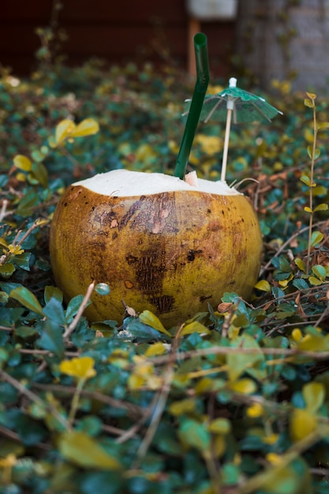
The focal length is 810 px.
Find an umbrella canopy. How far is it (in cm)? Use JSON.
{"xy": [235, 111], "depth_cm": 71.4}
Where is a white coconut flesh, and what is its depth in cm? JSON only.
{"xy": [151, 184], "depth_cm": 62.8}
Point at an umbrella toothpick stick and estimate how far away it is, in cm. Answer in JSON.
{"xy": [226, 139], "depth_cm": 67.5}
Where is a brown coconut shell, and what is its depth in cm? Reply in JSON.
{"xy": [155, 251], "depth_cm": 60.7}
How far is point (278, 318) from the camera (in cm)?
58.0
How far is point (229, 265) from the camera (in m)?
0.62
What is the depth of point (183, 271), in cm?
61.2
